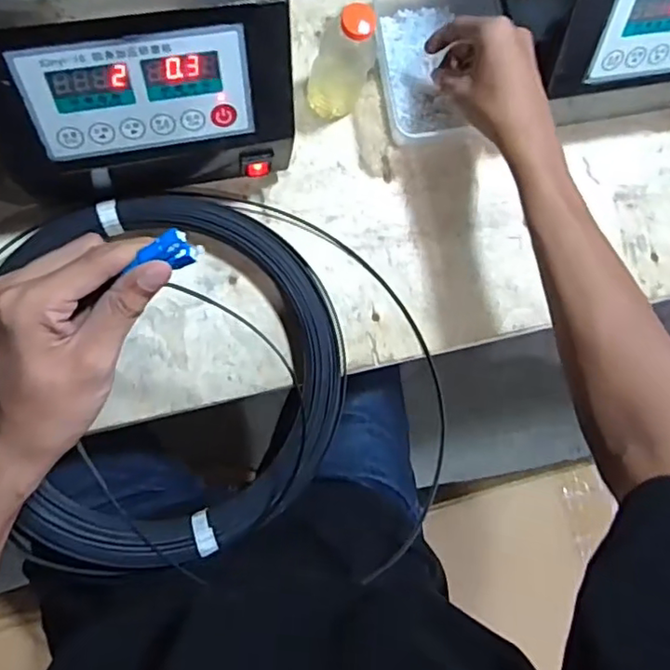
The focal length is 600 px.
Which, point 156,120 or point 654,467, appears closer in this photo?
point 654,467

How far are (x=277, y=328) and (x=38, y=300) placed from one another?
29.6cm

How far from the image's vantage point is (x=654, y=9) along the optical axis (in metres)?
0.469

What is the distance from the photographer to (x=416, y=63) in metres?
0.594

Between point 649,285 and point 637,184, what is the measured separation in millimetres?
110

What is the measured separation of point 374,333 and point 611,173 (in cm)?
31.0

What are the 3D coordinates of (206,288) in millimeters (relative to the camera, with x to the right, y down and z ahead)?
(-121, -44, 561)

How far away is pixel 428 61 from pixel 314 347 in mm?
313

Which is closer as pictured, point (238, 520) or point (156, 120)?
point (156, 120)

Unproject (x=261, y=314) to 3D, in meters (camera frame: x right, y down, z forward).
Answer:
(-0.070, -0.021, 0.571)

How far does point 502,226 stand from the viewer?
608 mm

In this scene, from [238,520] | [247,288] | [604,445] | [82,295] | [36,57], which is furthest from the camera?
[247,288]

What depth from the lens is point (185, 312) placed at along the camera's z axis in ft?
1.830

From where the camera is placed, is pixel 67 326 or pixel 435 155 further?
pixel 435 155

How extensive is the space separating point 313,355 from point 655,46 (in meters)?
0.392

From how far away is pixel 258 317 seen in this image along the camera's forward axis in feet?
1.870

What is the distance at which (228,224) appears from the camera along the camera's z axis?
0.541 meters

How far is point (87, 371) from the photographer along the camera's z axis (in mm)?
310

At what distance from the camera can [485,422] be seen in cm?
138.5

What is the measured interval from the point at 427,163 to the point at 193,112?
0.258 metres

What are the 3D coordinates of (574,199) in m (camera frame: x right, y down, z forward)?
(0.179, -0.102, 0.449)

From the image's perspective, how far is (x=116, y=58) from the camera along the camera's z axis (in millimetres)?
389

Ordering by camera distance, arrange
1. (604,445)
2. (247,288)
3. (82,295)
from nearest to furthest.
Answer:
(82,295), (604,445), (247,288)
